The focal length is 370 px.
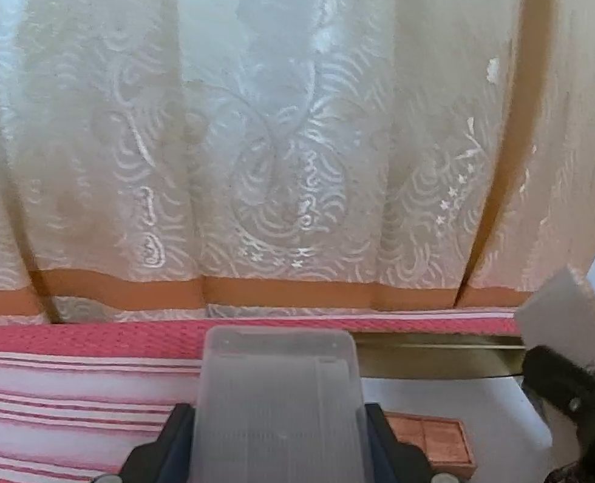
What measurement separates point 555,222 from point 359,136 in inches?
10.80

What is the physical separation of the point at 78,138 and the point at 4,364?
0.615 ft

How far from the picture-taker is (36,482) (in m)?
0.137

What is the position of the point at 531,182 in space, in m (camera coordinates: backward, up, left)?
(-0.313, 0.069, -0.229)

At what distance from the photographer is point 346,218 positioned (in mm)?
302

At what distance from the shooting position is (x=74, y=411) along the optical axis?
19.3 cm

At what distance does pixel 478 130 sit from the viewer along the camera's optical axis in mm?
289

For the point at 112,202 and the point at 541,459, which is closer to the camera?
the point at 541,459

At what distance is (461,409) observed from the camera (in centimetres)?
22.9

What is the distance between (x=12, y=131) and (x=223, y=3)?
198 mm

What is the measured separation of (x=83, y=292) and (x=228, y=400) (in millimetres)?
259

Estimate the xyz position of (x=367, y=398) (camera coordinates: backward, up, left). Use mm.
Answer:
(-231, -104, -49)

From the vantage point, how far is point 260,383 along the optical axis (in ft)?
0.358

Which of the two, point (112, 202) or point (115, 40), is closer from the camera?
point (115, 40)

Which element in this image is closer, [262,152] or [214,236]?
[262,152]

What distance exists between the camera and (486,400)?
0.786 feet

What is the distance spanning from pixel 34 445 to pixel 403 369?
25.9cm

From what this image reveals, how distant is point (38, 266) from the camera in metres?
0.281

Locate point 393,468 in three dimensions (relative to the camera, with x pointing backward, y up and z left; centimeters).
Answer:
(-7.5, -5.3, -2.4)

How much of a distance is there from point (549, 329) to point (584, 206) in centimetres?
34.4

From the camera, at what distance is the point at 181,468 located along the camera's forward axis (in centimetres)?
8.2
